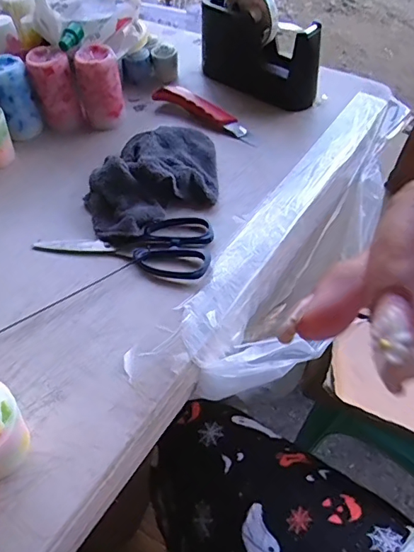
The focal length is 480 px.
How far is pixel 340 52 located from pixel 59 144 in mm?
2118

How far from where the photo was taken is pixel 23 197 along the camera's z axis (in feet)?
1.860

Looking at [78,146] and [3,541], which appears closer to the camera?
[3,541]

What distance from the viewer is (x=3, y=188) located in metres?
0.577

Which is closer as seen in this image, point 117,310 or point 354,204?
point 117,310

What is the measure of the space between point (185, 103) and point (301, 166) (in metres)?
0.192

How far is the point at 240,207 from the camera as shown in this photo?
52.9cm

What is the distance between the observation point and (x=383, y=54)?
2441 millimetres

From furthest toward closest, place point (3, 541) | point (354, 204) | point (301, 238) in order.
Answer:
1. point (354, 204)
2. point (301, 238)
3. point (3, 541)

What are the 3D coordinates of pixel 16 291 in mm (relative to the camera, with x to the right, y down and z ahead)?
(-183, 15, 462)

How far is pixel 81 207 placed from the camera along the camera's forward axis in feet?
1.768

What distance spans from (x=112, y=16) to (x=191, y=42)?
0.222m

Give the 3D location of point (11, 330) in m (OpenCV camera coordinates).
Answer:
(-0.176, 0.049, 0.432)

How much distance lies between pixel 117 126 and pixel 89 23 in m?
0.128

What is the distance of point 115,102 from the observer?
62.4 cm

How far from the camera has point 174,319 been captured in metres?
0.436

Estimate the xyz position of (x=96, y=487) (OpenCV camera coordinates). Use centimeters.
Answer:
(-8.0, 15.4, 35.4)

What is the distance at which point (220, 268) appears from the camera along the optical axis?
0.470 metres

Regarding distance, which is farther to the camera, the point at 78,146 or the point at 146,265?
the point at 78,146

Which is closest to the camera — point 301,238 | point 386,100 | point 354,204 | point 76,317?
point 76,317

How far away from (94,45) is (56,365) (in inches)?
16.13

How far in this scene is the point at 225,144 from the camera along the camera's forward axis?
60.0cm

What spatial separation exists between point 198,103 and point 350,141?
20.8 cm
